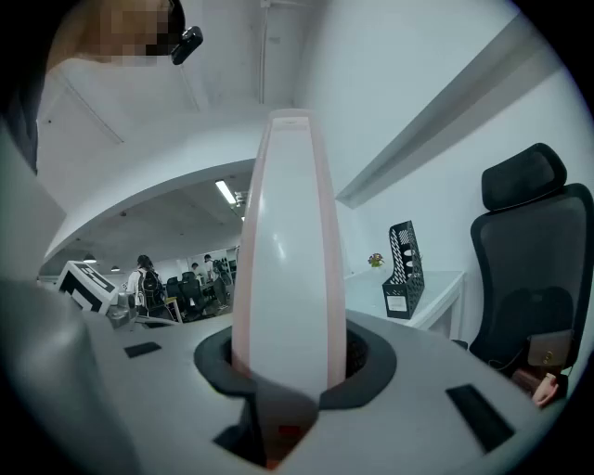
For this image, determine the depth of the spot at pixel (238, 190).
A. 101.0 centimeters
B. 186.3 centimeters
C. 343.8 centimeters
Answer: C
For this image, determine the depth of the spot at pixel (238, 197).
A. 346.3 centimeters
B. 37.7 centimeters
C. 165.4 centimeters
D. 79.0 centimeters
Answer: A
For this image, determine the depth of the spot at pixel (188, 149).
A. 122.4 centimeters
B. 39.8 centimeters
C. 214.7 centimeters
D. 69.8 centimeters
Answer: A
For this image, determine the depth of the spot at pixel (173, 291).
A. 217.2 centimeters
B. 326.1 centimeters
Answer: A
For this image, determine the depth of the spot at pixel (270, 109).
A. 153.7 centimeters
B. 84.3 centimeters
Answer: A
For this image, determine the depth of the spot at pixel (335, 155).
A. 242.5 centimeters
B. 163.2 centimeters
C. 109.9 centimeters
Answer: C
